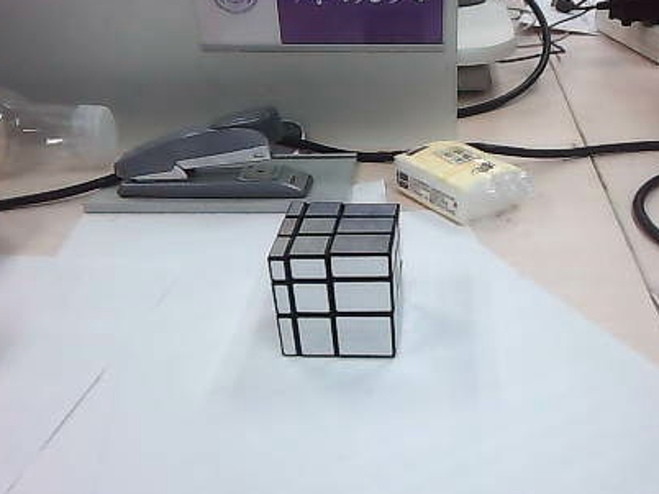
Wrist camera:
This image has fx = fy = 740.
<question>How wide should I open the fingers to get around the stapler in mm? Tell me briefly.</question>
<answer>roughly 47 millimetres</answer>
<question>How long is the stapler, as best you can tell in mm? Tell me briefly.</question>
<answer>Best guess, 109 millimetres.</answer>
